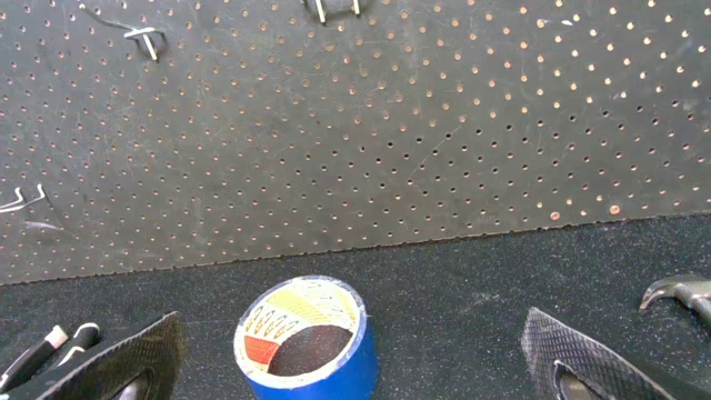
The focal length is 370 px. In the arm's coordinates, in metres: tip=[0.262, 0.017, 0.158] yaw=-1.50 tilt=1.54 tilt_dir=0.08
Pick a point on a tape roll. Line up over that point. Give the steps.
Tape roll: pixel (302, 340)
Where the gripper would land: below the picture
Error right in the picture ≈ -0.072 m
Error up in the picture ≈ 0.121 m
Picture right, in the arm's axes = (cos(yaw), sin(yaw)) = (cos(-1.50), sin(-1.50)) = (0.071, -0.997)
Picture up, in the arm's axes = (-sin(yaw), cos(yaw)) = (0.997, 0.071)
Move = error right × picture right + error up × picture up = -0.072 × (0.071, -0.997) + 0.121 × (0.997, 0.071) = (0.116, 0.080) m
Goal = tip + move = (0.262, 0.017) + (0.116, 0.080) = (0.378, 0.097) m
Distance to move = √(0.116² + 0.080²) = 0.141 m
Already lined up (within 0.02 m)? 0.141 ≥ 0.02, so no
